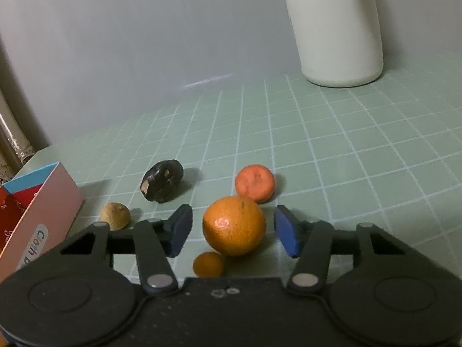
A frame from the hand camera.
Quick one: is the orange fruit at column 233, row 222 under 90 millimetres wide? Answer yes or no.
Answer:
Yes
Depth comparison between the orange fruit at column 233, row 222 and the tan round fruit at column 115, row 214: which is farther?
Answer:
The tan round fruit
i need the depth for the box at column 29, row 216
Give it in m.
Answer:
0.168 metres
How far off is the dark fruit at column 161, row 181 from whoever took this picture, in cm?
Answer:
20.7 centimetres
